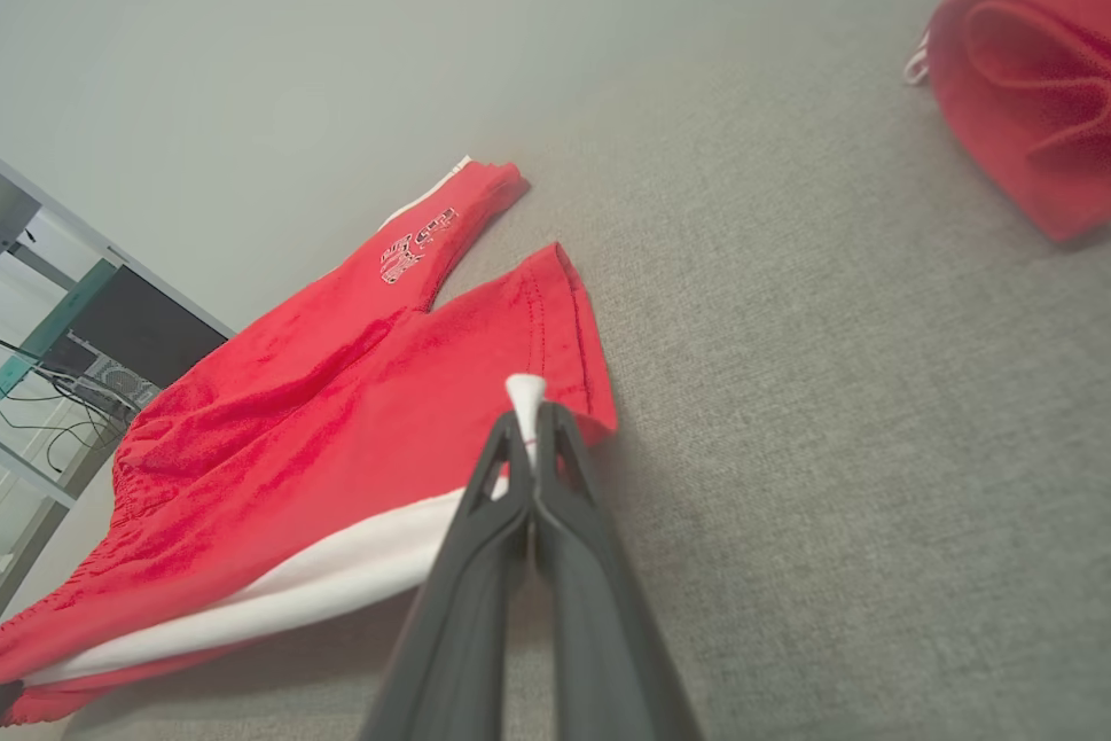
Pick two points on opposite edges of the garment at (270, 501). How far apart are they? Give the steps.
Actual size: about 28.4 cm
Edges: (28, 684), (575, 272)
Apparent size = sqrt((575 - 28)^2 + (684 - 272)^2) = 685 px
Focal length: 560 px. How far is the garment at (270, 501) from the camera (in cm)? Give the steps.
Depth = focal length * actual size / apparent size = 560 * 28.4 / 685 = 23.2 cm
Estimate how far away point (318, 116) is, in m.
0.716
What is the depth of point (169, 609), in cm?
20.5
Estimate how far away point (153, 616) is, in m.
0.208
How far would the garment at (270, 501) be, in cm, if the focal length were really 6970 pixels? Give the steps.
Depth = focal length * actual size / apparent size = 6970 * 28.4 / 685 = 289.0 cm
